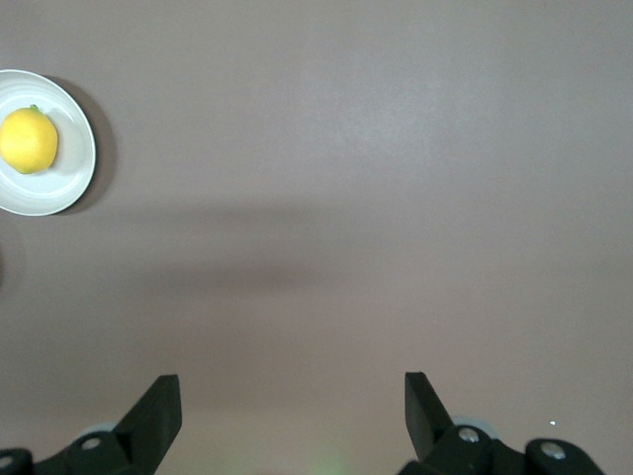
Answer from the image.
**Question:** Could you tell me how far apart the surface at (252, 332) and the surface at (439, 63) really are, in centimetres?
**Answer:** 48.1 centimetres

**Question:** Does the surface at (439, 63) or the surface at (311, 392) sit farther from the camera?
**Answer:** the surface at (311, 392)

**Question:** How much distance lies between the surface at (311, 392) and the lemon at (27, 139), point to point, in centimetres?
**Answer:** 54.4 centimetres

